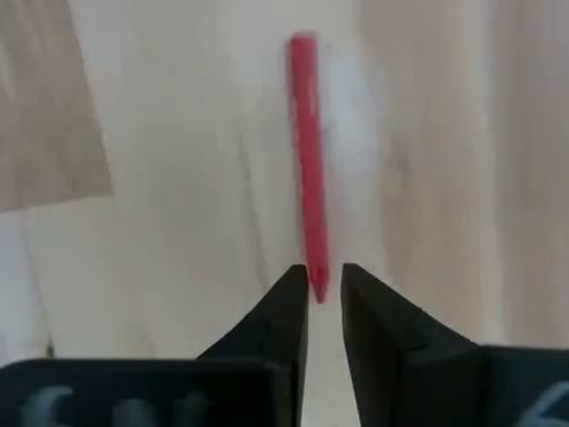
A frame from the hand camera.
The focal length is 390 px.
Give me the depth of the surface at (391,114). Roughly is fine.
Approx. 13cm.

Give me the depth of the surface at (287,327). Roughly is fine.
Approx. 7cm.

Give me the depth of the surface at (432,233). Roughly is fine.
Approx. 14cm.

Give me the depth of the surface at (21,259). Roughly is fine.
Approx. 12cm.

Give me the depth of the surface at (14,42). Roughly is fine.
Approx. 11cm.

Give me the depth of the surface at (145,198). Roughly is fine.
Approx. 12cm.

